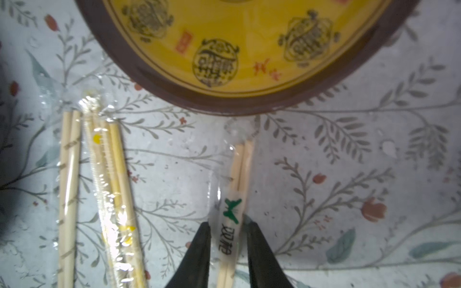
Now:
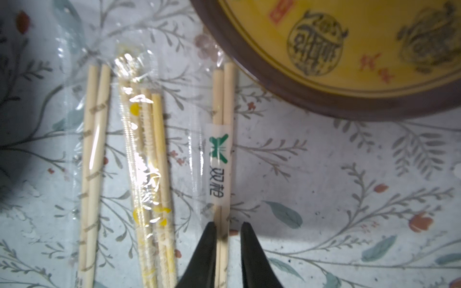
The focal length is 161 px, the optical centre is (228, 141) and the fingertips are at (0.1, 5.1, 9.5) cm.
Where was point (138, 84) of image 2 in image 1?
[98, 117]
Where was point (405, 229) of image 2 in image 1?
[361, 219]
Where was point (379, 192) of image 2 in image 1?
[319, 183]
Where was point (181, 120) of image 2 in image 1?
[130, 142]
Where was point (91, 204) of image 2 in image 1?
[67, 230]
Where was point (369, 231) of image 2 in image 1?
[324, 226]
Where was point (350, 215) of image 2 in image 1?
[299, 211]
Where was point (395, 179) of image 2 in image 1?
[329, 167]
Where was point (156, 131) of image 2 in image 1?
[115, 154]
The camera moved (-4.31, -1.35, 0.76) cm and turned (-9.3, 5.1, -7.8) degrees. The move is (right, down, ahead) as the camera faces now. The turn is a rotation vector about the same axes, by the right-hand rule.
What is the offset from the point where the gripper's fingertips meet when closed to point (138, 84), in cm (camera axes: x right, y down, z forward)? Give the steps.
Match in image 1: (98, 117)
Lens distortion: small
Corrected for the turn = (98, 117) rotated by (9.3, -5.1, 7.8) degrees = (72, 65)
Parallax in x = 72 - 138 = -66 px
Pixels from centre = 72 - 228 = -156 px
Depth = (focal length * move right - pixels from centre * move ahead) / parallax = (161 * (-4.31) - (-156) * 0.76) / (-66) = (-693.91 - (-118.56)) / (-66) = -575.35 / (-66) = 8.7 cm
Right of the camera ~ -4.9 cm
Down from the camera ~ -2.9 cm
Offset = (right, down, depth) - fingertips = (-4.9, -2.9, 8.7) - (0.1, 5.1, 9.5) = (-5.0, -8.0, -0.8) cm
If I closed now, would that point be between the fingertips? no
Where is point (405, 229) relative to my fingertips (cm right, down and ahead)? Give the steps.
Match in image 1: (361, 219)
Lens distortion: small
Corrected for the turn = (361, 219) rotated by (9.3, -5.1, 7.8) degrees = (323, 199)
Parallax in x = 323 - 405 = -82 px
Pixels from centre = 323 - 228 = 95 px
Depth = (focal length * move right - pixels from centre * move ahead) / parallax = (161 * (-4.31) - 95 * 0.76) / (-82) = (-693.91 - 72.2) / (-82) = -766.11 / (-82) = 9.3 cm
Right of the camera ~ 10.3 cm
Down from the camera ~ 4.8 cm
Offset = (right, down, depth) - fingertips = (10.3, 4.8, 9.3) - (0.1, 5.1, 9.5) = (10.2, -0.3, -0.2) cm
If I closed now, would that point be between the fingertips? no
